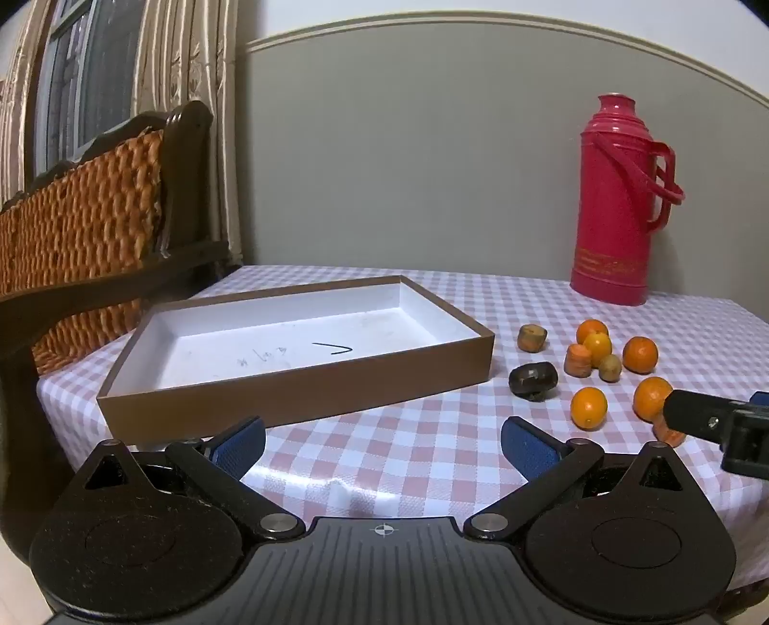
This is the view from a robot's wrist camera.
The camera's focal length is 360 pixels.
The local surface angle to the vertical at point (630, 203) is 5°.
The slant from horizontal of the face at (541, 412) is 0°.
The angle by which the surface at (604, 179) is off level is 87°.
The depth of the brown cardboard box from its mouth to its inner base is 4 centimetres.
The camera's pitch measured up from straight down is 70°.
